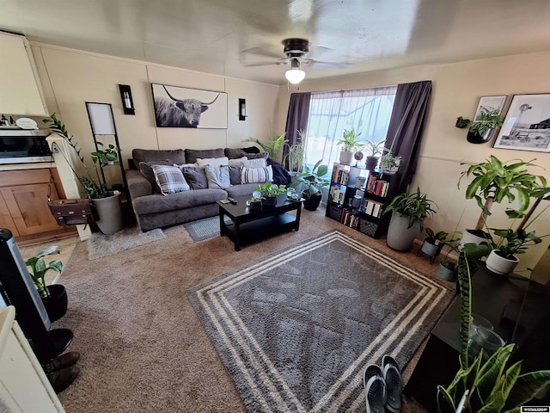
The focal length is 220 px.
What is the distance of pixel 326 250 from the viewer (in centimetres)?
262

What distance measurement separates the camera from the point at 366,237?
299cm

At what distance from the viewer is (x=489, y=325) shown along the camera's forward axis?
112 cm

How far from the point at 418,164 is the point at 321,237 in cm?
152

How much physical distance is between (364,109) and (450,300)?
8.52ft

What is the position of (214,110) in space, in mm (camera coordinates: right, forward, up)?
(-1064, 3789, 1683)

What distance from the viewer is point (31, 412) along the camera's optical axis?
58 cm

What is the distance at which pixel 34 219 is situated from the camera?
8.00 feet

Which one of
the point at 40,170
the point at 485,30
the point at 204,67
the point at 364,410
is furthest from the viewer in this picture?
the point at 204,67

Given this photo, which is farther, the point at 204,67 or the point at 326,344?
the point at 204,67

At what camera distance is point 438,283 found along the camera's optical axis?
2168 millimetres

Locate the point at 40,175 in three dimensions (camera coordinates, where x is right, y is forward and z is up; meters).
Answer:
(-2.55, 2.35, 0.33)

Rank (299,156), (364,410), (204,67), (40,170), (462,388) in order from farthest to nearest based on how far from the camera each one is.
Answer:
(299,156) > (204,67) > (40,170) > (364,410) > (462,388)

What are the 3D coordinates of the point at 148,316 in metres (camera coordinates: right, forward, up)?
(-0.97, 1.65, -0.84)

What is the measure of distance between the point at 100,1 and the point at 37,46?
1931 millimetres

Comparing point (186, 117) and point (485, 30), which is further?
point (186, 117)

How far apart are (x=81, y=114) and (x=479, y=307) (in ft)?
14.6

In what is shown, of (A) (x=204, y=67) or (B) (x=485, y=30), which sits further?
(A) (x=204, y=67)

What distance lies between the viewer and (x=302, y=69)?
290cm

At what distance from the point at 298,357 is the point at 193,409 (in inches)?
25.9

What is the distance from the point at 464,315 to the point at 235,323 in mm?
1385

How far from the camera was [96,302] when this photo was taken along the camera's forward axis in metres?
1.74

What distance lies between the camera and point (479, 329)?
104cm
